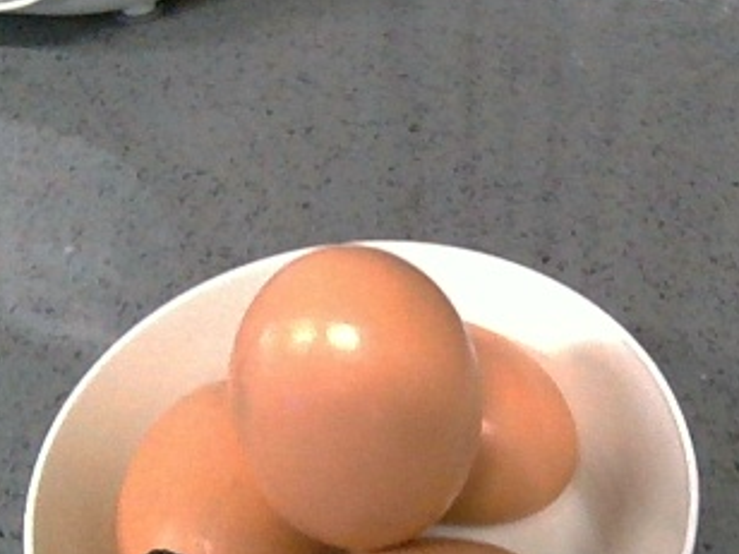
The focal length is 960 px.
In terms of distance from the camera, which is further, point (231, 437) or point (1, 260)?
point (1, 260)

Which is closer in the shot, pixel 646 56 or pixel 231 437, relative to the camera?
pixel 231 437

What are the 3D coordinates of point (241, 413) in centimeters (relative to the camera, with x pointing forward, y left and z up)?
(15.4, 2.0, -2.2)

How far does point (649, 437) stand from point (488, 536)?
42 mm

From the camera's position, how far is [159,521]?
170 millimetres

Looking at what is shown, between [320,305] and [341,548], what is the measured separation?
0.045 meters

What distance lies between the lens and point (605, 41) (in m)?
0.370

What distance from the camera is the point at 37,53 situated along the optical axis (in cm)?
38.3

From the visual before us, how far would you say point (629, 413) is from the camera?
18.0cm

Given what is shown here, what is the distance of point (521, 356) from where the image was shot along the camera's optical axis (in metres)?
0.195

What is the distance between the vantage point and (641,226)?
285 millimetres

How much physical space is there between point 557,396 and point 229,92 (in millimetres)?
205

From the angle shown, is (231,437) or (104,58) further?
(104,58)

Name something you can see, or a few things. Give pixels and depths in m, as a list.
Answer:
- top egg (356, 389): 0.142 m
- white bowl (639, 401): 0.178 m

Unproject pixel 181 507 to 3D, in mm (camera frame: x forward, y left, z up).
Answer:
(170, 33, -41)

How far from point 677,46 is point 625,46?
0.021 m

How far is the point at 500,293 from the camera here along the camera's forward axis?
20.1cm

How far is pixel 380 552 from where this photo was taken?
0.161 m
